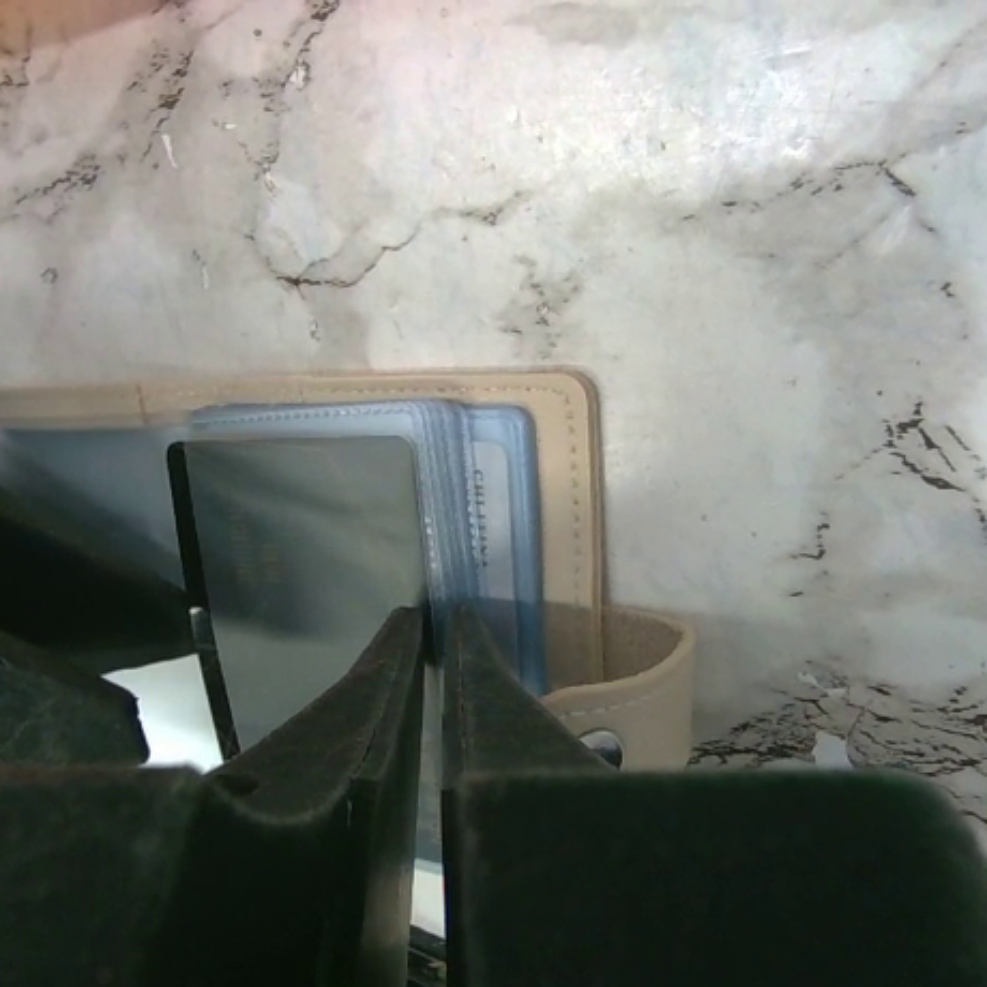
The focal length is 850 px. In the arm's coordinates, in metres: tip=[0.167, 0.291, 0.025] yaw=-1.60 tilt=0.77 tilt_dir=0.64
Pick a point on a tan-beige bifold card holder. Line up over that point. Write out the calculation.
Tan-beige bifold card holder: at (623, 664)
Where the gripper would land: (478, 604)
Offset right in the picture ≈ 0.030 m
Offset up in the picture ≈ -0.003 m
Picture right, in the arm's axes = (cos(yaw), sin(yaw)) = (cos(-1.60), sin(-1.60)) = (-0.029, -1.000)
Picture up, in the arm's axes = (-sin(yaw), cos(yaw)) = (1.000, -0.029)
Move = offset right × picture right + offset up × picture up = 0.030 × (-0.029, -1.000) + (-0.003) × (1.000, -0.029) = (-0.004, -0.030) m
Target = tip + move = (0.167, 0.291) + (-0.004, -0.030) = (0.163, 0.261) m
Length of the move = √((-0.004)² + (-0.030)²) = 0.030 m
Lined up before moving (within 0.02 m)? 0.030 ≥ 0.02, so no
